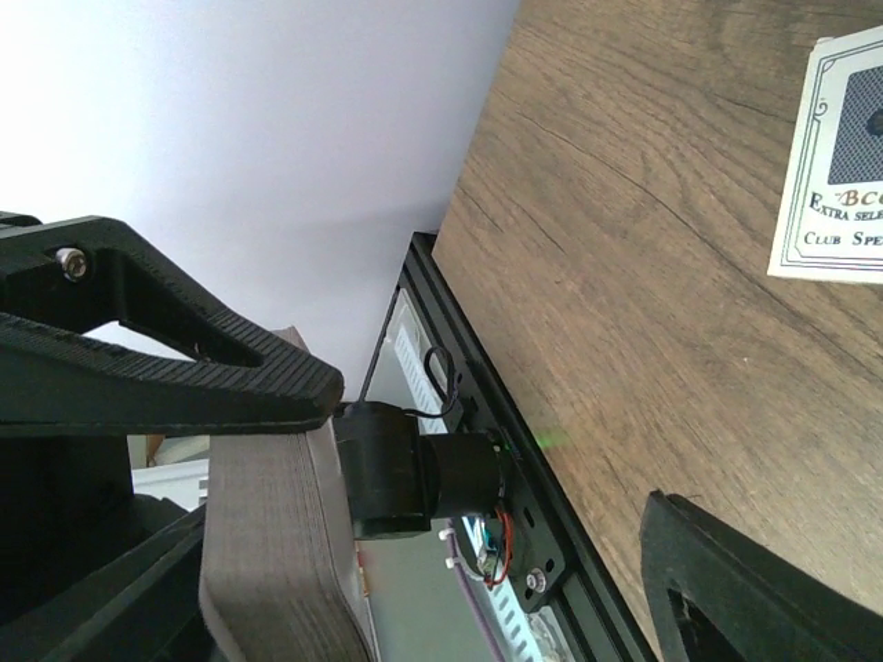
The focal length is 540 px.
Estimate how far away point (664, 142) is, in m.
0.297
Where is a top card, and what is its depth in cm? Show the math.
Pixel: (829, 231)
Opposite edges: (825, 40), (825, 279)
Size in the image = 279 - 40 = 239 px
Actual size: about 9.2 cm
Distance from the camera = focal length * actual size / size in the image = 540 * 9.2 / 239 = 20.8 cm
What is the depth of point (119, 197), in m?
0.502
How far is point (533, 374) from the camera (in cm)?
39.9
